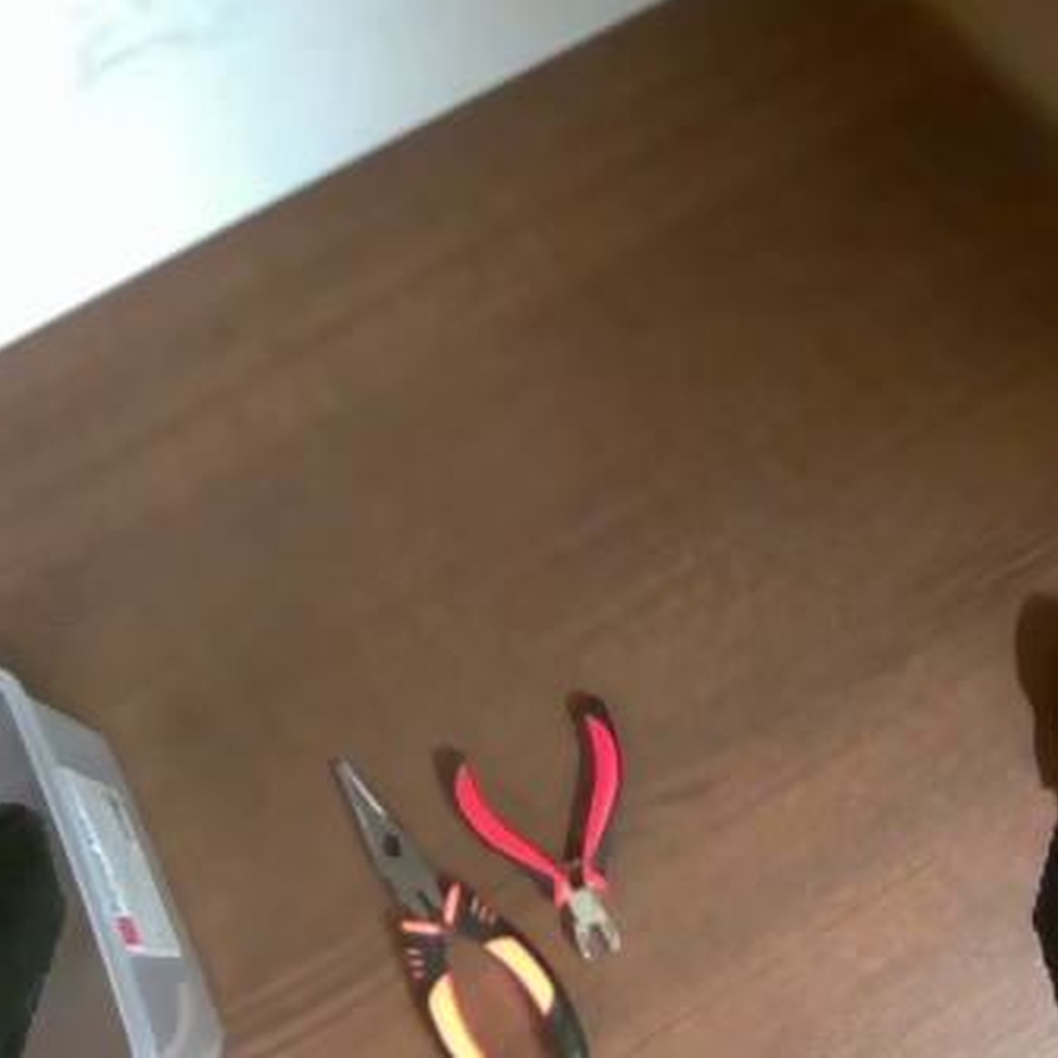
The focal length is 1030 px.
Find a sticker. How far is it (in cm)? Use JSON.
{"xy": [118, 854], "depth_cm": 41.6}
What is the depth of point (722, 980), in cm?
43.0
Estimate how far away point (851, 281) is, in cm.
56.2
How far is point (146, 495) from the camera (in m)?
0.549
